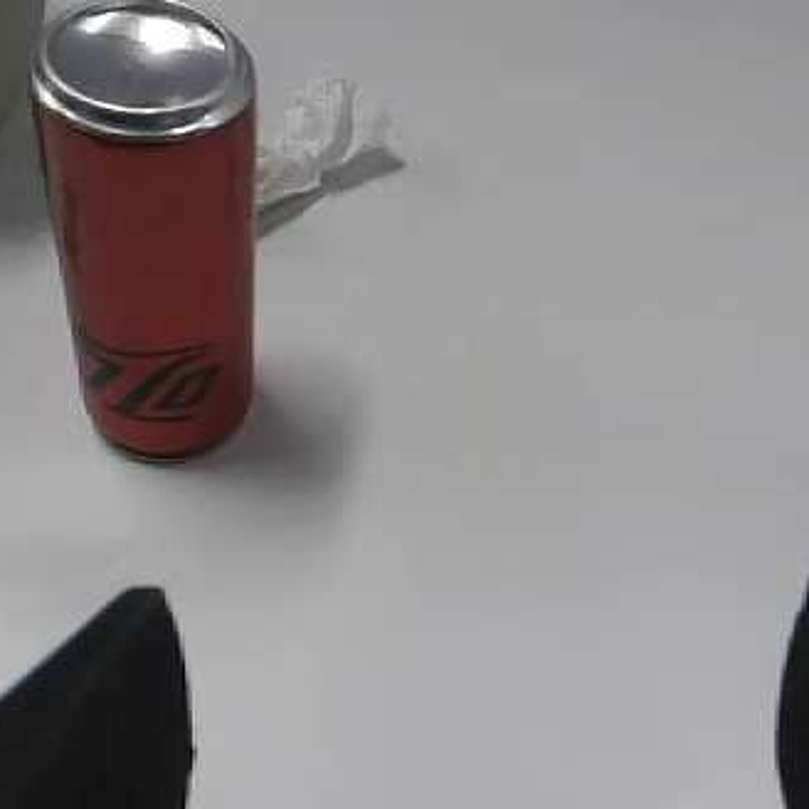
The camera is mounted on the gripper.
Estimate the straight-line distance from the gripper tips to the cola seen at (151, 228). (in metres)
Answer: Roughly 0.225 m.
